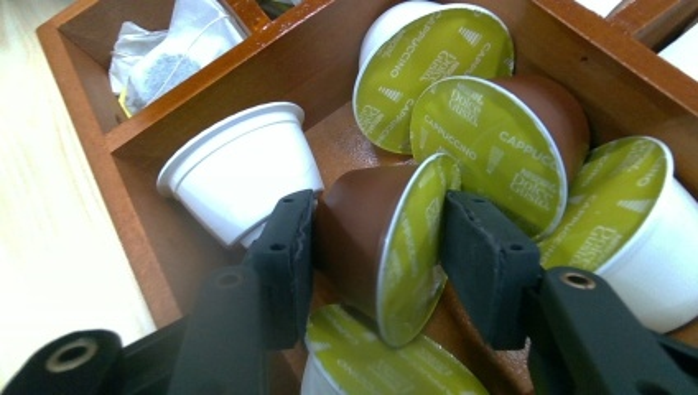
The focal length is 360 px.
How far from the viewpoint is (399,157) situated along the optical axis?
0.14 meters

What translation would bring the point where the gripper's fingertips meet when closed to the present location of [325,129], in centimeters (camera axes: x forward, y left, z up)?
(3.8, 1.9, 3.5)

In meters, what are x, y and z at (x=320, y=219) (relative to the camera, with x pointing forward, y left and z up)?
(0.090, 0.007, -0.006)

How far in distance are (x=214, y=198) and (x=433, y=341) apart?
8.2 cm

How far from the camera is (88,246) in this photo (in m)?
0.15

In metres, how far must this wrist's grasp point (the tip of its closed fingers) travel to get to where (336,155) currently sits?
0.04

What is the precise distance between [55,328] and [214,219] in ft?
0.33

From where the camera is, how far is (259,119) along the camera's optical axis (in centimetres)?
10.3

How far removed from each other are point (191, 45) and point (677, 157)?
5.88 inches

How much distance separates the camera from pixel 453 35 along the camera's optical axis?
0.340ft

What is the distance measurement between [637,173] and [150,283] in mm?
118

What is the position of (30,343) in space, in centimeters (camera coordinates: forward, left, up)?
(14.4, 12.8, -5.9)

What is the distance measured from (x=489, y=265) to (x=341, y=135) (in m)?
0.09

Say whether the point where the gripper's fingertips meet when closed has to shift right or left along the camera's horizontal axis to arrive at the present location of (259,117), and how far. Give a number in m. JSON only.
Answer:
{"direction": "left", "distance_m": 0.034}

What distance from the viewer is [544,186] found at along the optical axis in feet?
0.28

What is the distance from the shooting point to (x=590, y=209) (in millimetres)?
87

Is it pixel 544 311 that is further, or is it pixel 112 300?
pixel 112 300

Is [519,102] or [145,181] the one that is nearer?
[519,102]

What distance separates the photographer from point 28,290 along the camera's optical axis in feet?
0.50

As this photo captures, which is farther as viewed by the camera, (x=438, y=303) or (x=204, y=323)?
(x=438, y=303)

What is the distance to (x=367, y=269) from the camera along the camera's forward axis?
77 millimetres

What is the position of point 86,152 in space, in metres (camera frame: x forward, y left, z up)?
(0.104, 0.077, 0.013)

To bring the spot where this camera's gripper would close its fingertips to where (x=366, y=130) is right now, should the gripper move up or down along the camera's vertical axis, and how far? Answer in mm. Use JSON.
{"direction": "up", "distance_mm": 29}

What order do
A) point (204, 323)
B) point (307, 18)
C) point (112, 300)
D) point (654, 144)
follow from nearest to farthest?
point (204, 323), point (654, 144), point (307, 18), point (112, 300)

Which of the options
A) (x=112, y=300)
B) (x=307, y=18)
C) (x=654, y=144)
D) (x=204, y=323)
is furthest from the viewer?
(x=112, y=300)

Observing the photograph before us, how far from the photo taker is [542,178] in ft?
0.28

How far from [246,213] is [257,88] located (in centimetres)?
4.3
